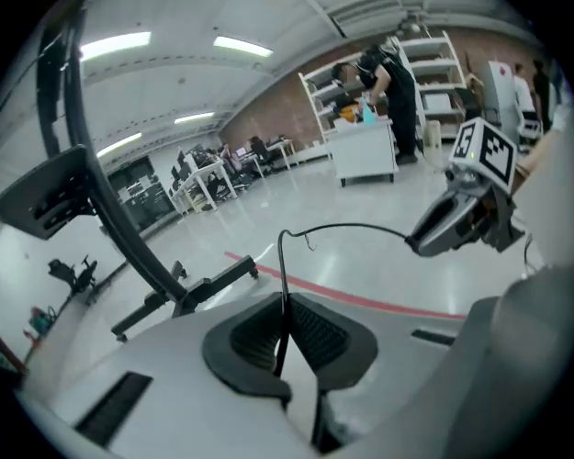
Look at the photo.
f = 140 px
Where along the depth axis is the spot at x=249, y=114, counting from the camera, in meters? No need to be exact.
The camera is 3.68 meters from the spot at x=249, y=114.
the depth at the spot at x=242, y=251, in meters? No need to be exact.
It's 0.79 meters away.
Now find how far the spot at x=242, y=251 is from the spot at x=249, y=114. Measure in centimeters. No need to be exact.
498 centimeters
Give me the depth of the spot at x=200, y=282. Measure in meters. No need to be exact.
Its depth is about 0.42 meters.
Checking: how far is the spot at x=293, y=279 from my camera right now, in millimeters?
Maybe 490 millimeters.
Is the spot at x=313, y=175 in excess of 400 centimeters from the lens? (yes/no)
no
